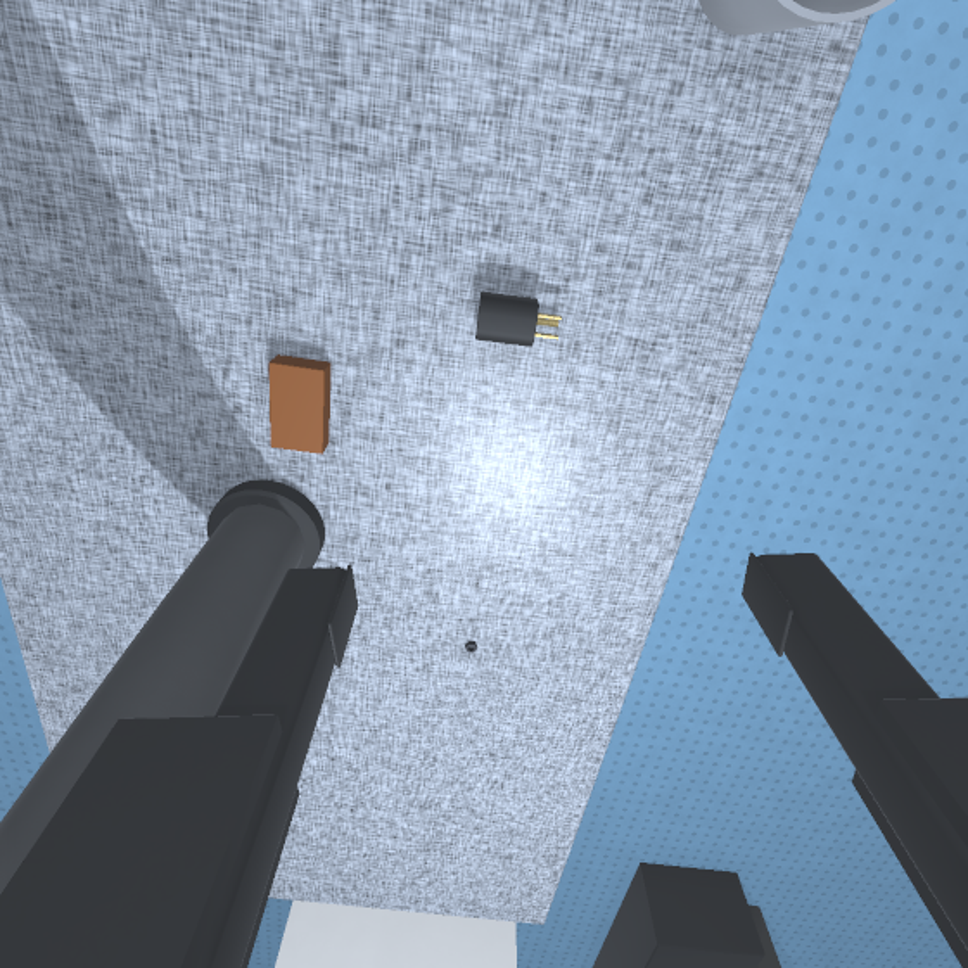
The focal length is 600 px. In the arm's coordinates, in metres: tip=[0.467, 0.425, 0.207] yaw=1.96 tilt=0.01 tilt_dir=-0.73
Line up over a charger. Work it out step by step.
Charger: pixel (512, 320)
Going straight down, the gripper lands at: (511, 301)
Gap right in the image ≈ 0.000 m
Gap up in the image ≈ -0.011 m
Image right, in the arm's axes = (cos(yaw), sin(yaw)) = (cos(1.96), sin(1.96)) = (-0.379, 0.925)
Image up, in the arm's axes = (-sin(yaw), cos(yaw)) = (-0.925, -0.379)
Move = gap right × image right + gap up × image up = 0.000 × (-0.379, 0.925) + (-0.011) × (-0.925, -0.379) = (0.010, 0.004) m
Target = tip + move = (0.467, 0.425) + (0.010, 0.004) = (0.477, 0.429) m
Length of the move = √(0.010² + 0.004²) = 0.011 m
Already lined up (within 0.02 m)? 0.011 < 0.02, so yes
